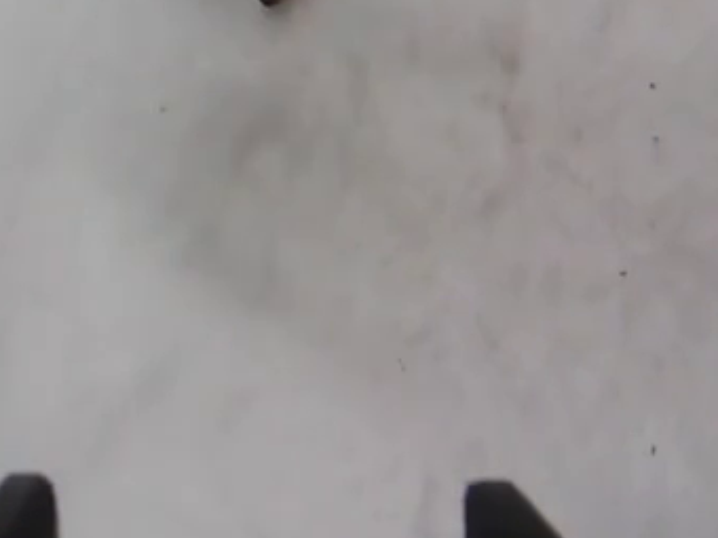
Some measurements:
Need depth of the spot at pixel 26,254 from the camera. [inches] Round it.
15

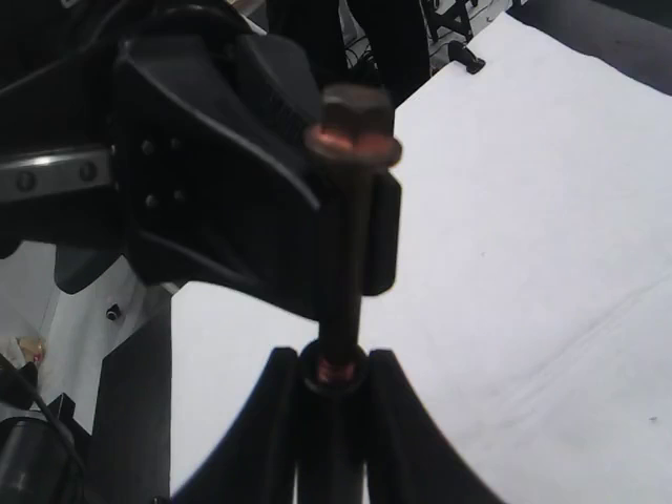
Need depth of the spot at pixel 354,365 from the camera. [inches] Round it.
4

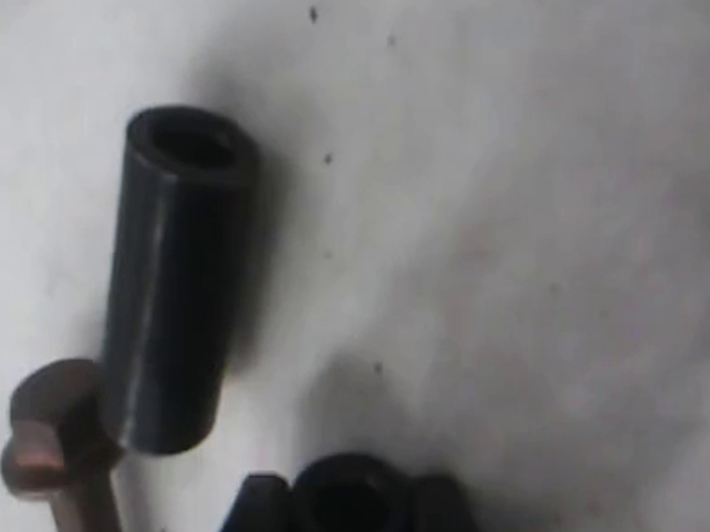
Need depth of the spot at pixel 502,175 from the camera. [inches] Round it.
4

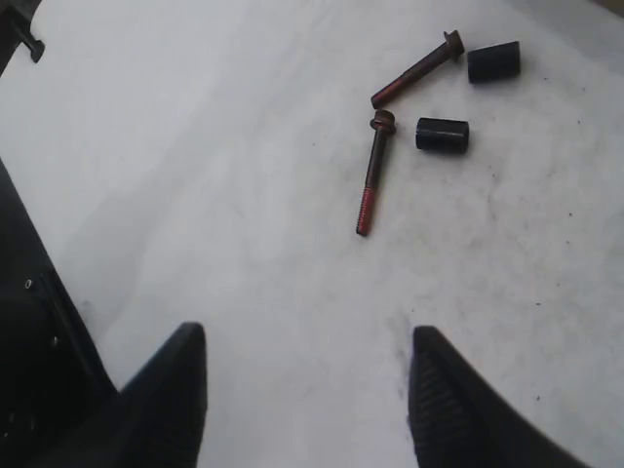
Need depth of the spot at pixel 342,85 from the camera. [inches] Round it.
14

